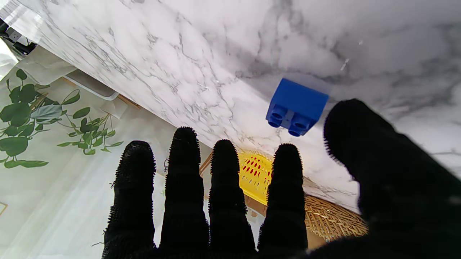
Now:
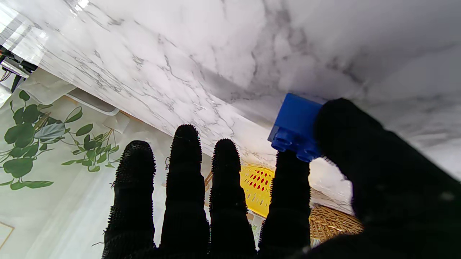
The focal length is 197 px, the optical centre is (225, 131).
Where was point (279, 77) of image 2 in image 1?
[279, 55]
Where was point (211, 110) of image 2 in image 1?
[215, 90]
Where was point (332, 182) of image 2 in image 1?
[320, 165]
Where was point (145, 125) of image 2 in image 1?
[143, 112]
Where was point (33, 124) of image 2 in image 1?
[29, 104]
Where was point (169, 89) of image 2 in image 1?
[176, 69]
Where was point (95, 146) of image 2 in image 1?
[92, 129]
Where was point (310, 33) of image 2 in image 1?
[307, 15]
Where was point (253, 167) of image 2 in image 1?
[247, 154]
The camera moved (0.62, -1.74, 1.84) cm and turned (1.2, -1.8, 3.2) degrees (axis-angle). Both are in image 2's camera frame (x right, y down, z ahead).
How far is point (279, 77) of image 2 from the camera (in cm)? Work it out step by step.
Same point in image 1: (279, 55)
Lens distortion: small
Corrected for the turn = (279, 55) rotated by (-1.2, 1.8, -3.2) degrees = (281, 56)
Disparity in y = 56 - 77 = -21 px
Pixels from centre = 56 - 131 = -75 px
Depth = (focal length * move down - pixels from centre * move ahead) / disparity = (197 * (-1.74) - (-75) * 1.84) / (-21) = (-342.78 - (-138)) / (-21) = -204.78 / (-21) = 9.8 cm
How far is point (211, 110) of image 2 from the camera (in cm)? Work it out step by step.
Same point in image 1: (215, 90)
Lens distortion: small
Corrected for the turn = (215, 90) rotated by (-1.2, 1.8, -3.2) degrees = (219, 95)
Disparity in y = 95 - 110 = -15 px
Pixels from centre = 95 - 131 = -36 px
Depth = (focal length * move down - pixels from centre * move ahead) / disparity = (197 * (-1.74) - (-36) * 1.84) / (-15) = (-342.78 - (-66.24)) / (-15) = -276.54 / (-15) = 18.4 cm
